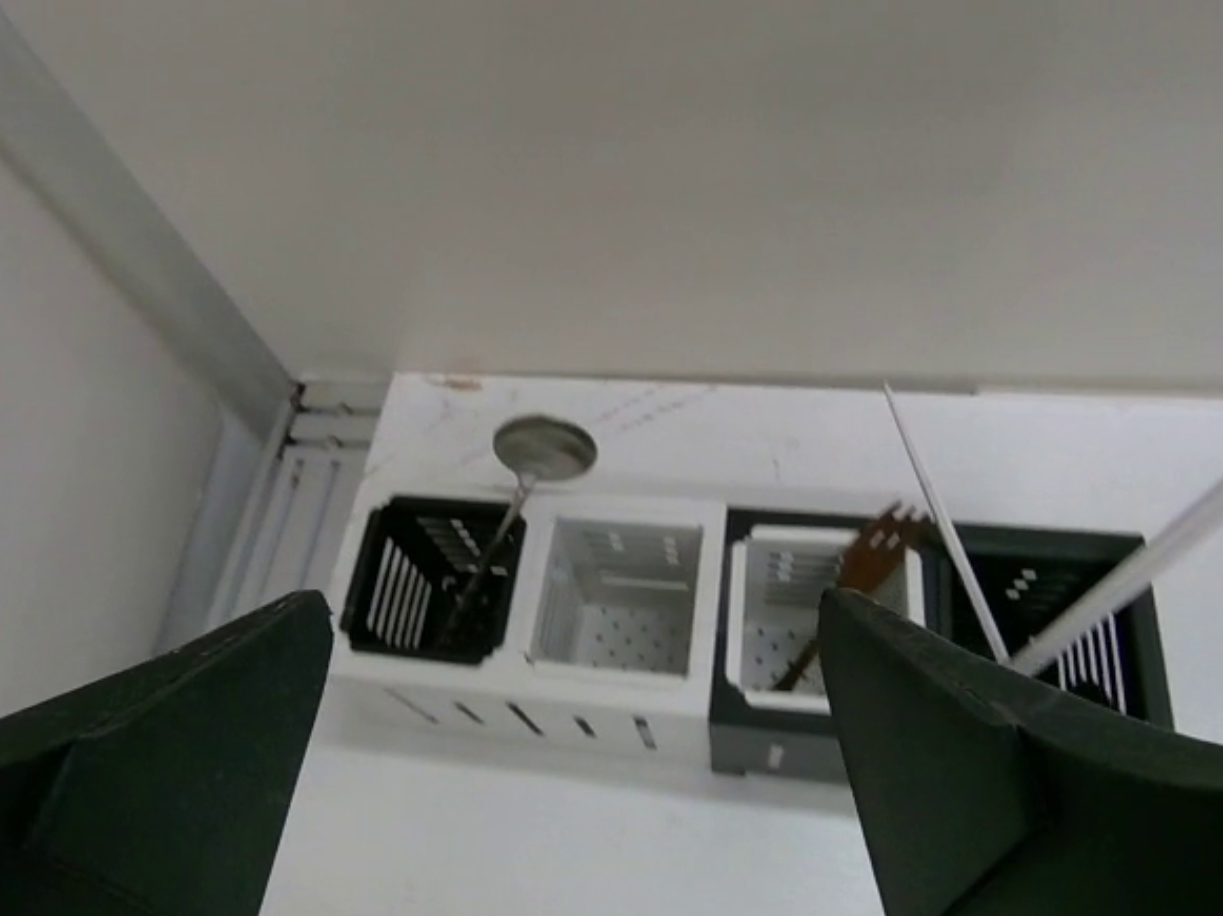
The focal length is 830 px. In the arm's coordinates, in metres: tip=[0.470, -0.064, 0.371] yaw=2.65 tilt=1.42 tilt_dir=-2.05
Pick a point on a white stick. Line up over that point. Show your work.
White stick: at (1106, 599)
Where the gripper would land: (668, 869)
Offset right in the image ≈ 0.202 m
Offset up in the image ≈ 0.087 m
Image right, in the arm's axes = (cos(yaw), sin(yaw)) = (cos(2.65), sin(2.65)) = (-0.882, 0.472)
Image up, in the arm's axes = (-sin(yaw), cos(yaw)) = (-0.472, -0.882)
Move = offset right × image right + offset up × image up = 0.202 × (-0.882, 0.472) + 0.087 × (-0.472, -0.882) = (-0.219, 0.019) m
New position = tip + move = (0.470, -0.064) + (-0.219, 0.019) = (0.251, -0.045) m
Distance to move = √((-0.219)² + 0.019²) = 0.220 m
Lined up already (within 0.02 m)? 0.220 ≥ 0.02, so no
